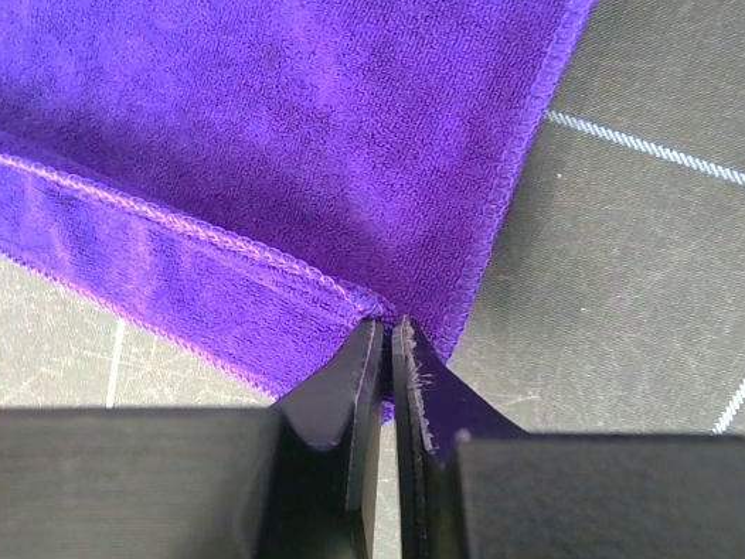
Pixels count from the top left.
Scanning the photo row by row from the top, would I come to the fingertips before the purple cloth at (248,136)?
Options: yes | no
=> no
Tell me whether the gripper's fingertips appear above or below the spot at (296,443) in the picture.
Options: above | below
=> above
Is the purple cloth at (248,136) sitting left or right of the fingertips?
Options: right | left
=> left
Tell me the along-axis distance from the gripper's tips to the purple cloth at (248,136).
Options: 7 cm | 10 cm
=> 7 cm
